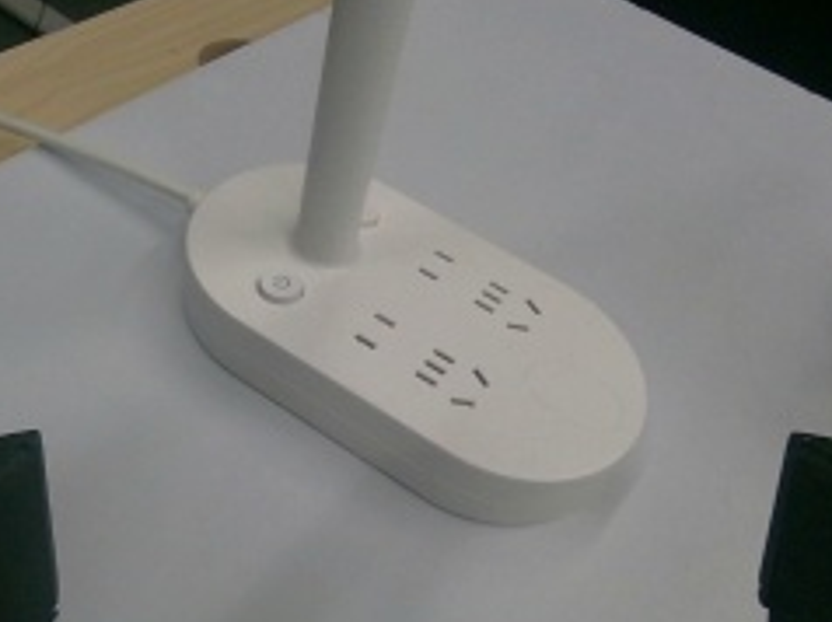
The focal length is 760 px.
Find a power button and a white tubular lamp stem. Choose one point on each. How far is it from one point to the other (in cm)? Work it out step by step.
Power button: at (281, 288), depth ≈ 26.3 cm
White tubular lamp stem: at (323, 197), depth ≈ 25.4 cm
Difference across the image ≈ 3.3 cm
Depth difference = 26.3 - 25.4 = 0.9 cm
Straight-line distance = √(difference across the image² + depth difference²) = √(3.3² + 0.9²) = 3.4 cm
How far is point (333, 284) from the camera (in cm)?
27.0
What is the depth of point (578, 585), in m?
0.25
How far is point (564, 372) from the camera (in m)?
0.27
